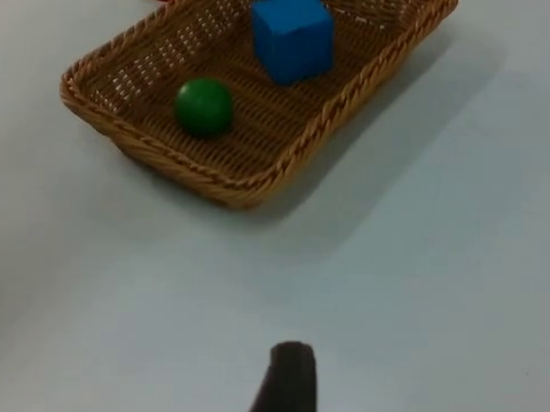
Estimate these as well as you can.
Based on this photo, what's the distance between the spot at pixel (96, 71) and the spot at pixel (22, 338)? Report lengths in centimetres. 20.4
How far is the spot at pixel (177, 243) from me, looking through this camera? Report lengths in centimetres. 49.0
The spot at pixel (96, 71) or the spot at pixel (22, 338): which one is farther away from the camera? spot at pixel (96, 71)
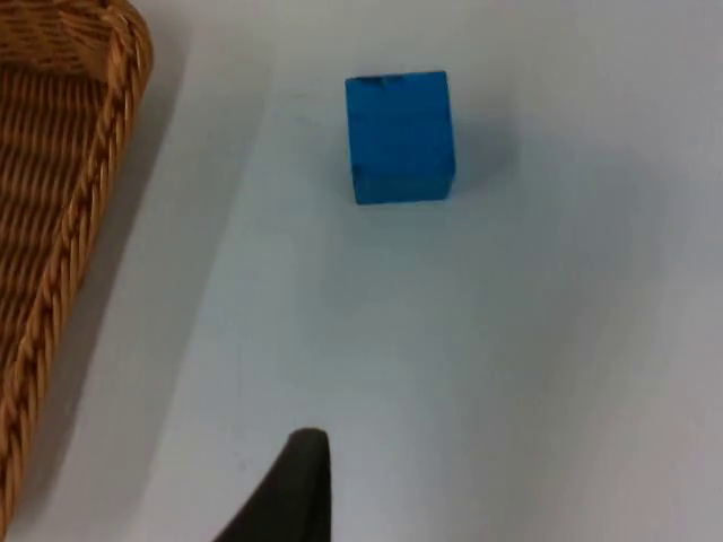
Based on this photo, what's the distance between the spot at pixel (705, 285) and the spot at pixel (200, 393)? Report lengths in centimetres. 27.2
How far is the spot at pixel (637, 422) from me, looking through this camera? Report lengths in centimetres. 35.4
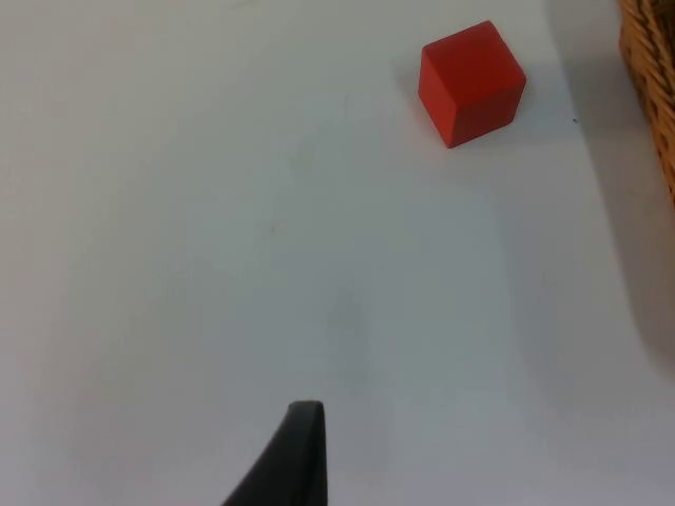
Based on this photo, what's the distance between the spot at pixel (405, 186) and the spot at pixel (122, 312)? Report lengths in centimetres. 19.5
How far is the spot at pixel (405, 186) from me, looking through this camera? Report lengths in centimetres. 42.1
